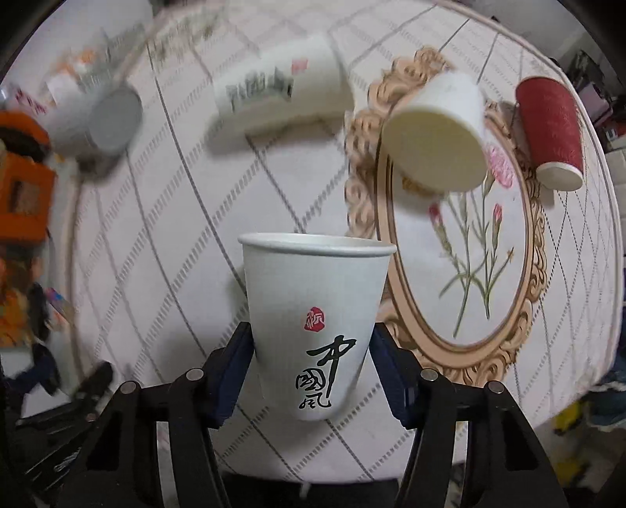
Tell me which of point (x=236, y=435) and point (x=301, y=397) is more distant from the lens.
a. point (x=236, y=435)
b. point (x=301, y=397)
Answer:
a.
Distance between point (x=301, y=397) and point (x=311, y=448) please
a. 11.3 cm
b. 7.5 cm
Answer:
a.
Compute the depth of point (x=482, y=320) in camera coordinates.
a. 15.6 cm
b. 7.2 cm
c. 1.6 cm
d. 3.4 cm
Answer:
a.
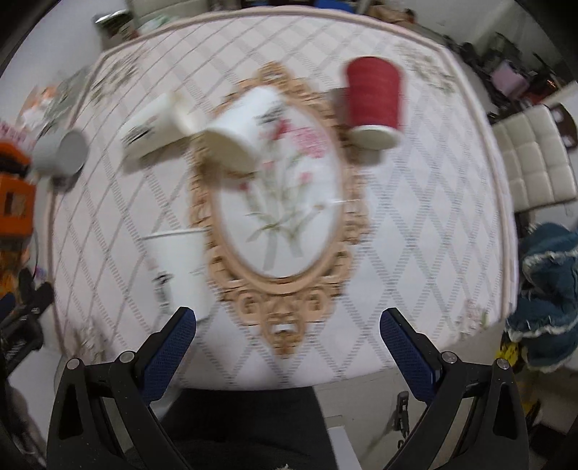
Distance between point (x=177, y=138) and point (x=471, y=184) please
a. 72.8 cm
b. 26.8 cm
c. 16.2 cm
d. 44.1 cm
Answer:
d.
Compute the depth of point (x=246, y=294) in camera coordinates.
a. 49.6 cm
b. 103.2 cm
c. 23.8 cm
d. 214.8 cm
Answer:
c.
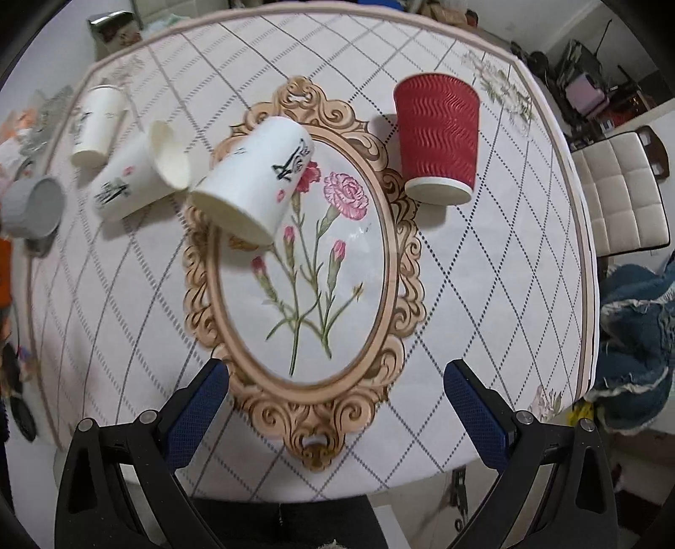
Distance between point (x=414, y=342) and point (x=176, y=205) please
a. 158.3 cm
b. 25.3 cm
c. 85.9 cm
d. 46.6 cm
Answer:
b.
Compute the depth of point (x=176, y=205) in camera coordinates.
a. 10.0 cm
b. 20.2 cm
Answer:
b.
